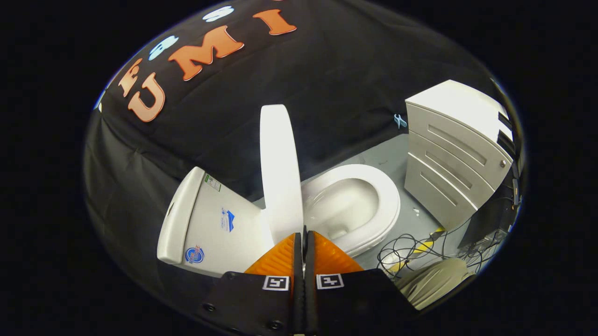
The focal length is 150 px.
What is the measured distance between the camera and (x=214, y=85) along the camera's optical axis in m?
0.581

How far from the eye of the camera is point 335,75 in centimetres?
71.3

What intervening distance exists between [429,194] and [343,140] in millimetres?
748

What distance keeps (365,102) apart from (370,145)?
0.414 metres

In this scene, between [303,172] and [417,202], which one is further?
[303,172]

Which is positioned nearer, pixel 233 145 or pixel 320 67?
pixel 320 67

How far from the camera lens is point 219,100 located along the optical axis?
2.160ft

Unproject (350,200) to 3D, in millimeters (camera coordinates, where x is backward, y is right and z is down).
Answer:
(-593, 192, 120)

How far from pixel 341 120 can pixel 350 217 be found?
727 mm

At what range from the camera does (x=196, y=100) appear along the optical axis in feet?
1.975

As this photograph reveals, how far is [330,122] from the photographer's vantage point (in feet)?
3.127

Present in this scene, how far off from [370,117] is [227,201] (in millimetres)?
1091

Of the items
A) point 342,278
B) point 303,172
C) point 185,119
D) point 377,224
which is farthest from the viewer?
point 303,172

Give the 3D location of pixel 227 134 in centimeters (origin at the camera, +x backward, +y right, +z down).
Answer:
(-82.9, -46.3, -28.1)

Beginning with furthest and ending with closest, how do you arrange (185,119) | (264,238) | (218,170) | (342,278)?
(218,170)
(185,119)
(264,238)
(342,278)

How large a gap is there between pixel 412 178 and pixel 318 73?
0.814m

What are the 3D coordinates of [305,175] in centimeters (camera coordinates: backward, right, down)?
(-124.7, 1.6, 0.6)

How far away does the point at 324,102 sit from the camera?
841 mm

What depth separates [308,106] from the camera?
0.834 meters

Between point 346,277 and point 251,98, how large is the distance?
901 millimetres

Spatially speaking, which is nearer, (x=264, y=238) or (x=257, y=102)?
(x=264, y=238)

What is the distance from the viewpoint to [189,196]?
0.327 metres

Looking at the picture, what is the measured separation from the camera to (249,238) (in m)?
0.443
